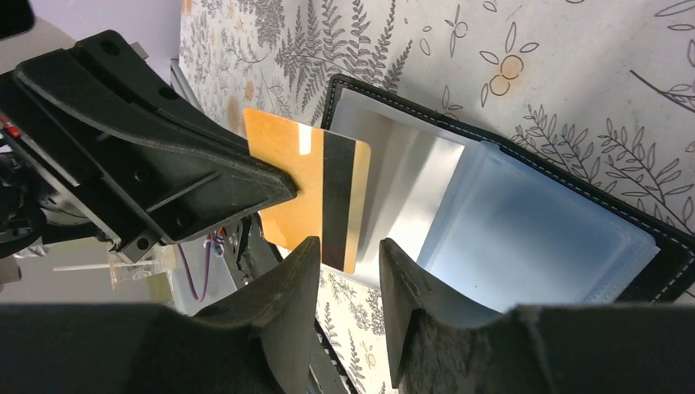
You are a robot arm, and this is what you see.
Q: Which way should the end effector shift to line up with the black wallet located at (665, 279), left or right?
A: Right.
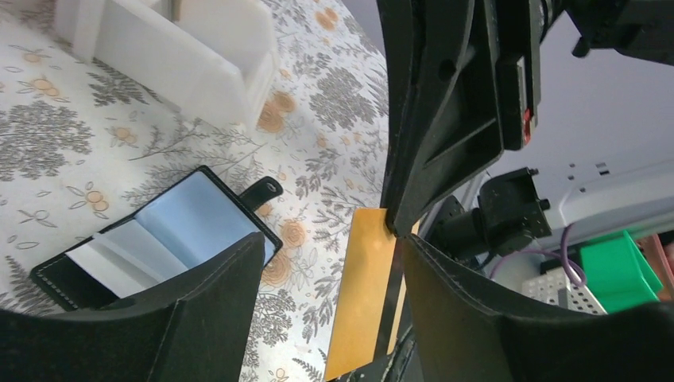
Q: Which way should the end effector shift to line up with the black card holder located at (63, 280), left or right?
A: Left.
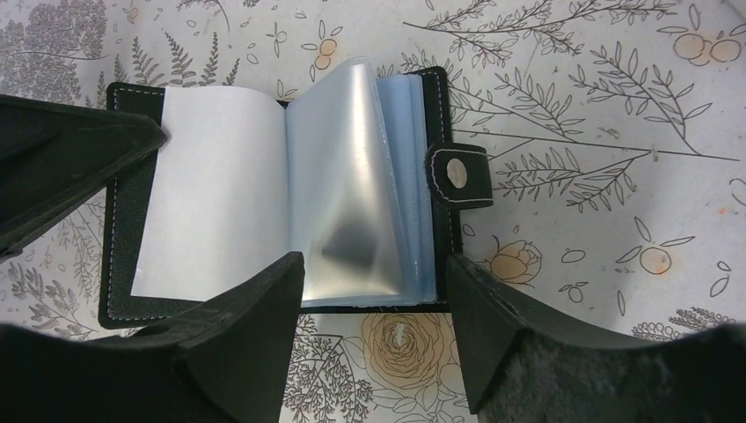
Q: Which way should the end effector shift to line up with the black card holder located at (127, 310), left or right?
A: Left.
